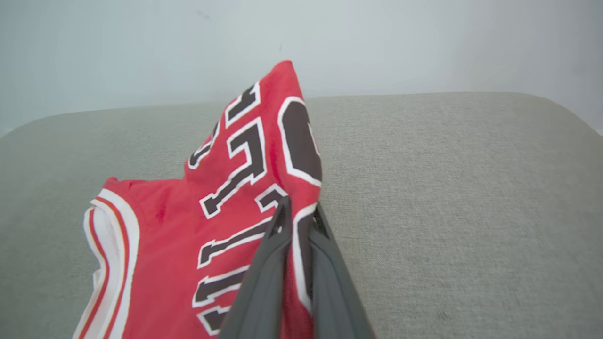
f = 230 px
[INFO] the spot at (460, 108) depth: 29.0 centimeters
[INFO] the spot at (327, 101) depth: 33.7 centimeters
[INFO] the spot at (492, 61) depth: 50.7 centimeters
